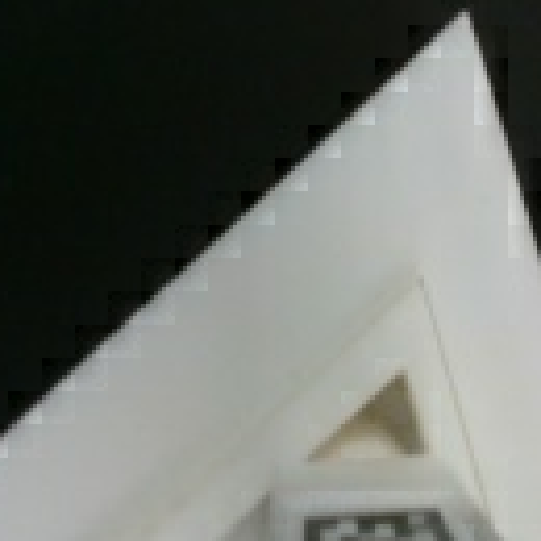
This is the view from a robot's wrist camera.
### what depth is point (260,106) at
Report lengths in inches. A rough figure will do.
roughly 6 inches

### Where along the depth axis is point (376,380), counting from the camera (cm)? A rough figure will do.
roughly 12 centimetres

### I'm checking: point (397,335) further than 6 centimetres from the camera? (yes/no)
yes

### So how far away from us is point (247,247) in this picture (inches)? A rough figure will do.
roughly 5 inches

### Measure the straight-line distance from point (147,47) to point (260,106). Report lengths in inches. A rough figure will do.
roughly 1 inch

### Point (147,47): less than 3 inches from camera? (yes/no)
no

